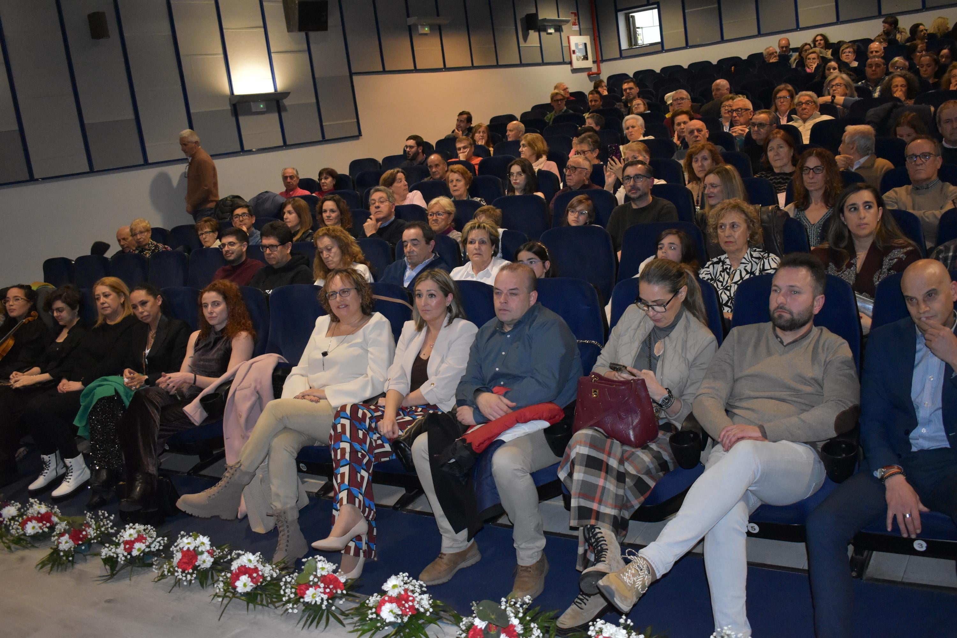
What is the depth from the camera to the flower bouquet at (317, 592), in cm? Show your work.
Opposite edges: (315, 556), (315, 627)
True size across the view ≈ 24.3 cm
Size in pixels = 627 − 556 = 71 px
Focal length ≈ 730 px
Distance from the camera = focal length × true size ÷ size in pixels = 730 × 24.3 ÷ 71 = 249.8 cm
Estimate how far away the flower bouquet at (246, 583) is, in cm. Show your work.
Opposite edges: (214, 583), (279, 583)
True size across the view ≈ 22.9 cm
Size in pixels = 279 − 214 = 65 px
Distance from the camera = focal length × true size ÷ size in pixels = 730 × 22.9 ÷ 65 = 257.2 cm
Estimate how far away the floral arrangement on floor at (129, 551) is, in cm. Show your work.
Opposite edges: (101, 558), (166, 537)
True size across the view ≈ 28.3 cm
Size in pixels = √((166 − 101)² + (558 − 537)²) = 68 px
Distance from the camera = focal length × true size ÷ size in pixels = 730 × 28.3 ÷ 68 = 303.8 cm
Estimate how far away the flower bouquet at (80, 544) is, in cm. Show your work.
Opposite edges: (35, 567), (112, 514)
True size across the view ≈ 40.3 cm
Size in pixels = √((112 − 35)² + (567 − 514)²) = 93 px
Distance from the camera = focal length × true size ÷ size in pixels = 730 × 40.3 ÷ 93 = 316.3 cm
